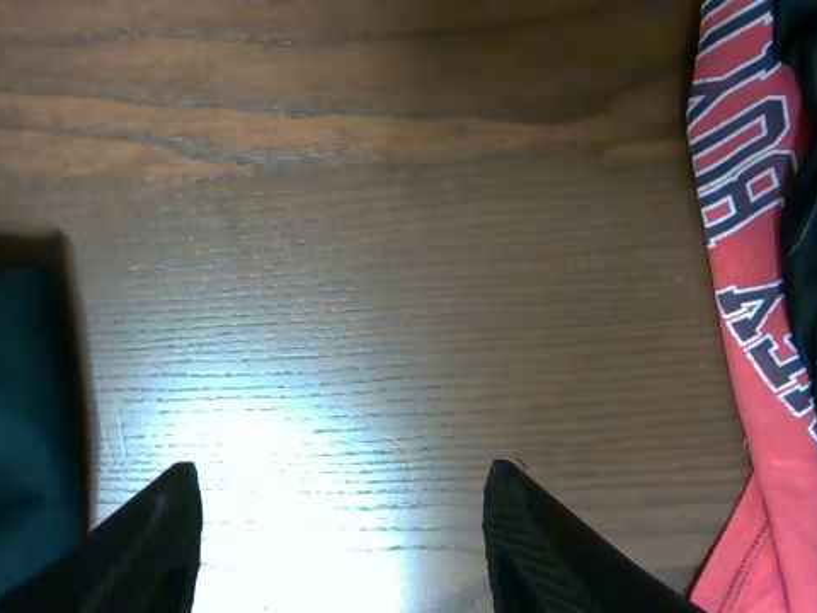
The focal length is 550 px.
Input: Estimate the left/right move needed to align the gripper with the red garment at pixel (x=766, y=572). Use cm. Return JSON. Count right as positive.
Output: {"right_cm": 19}
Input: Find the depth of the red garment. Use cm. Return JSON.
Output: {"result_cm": 24}
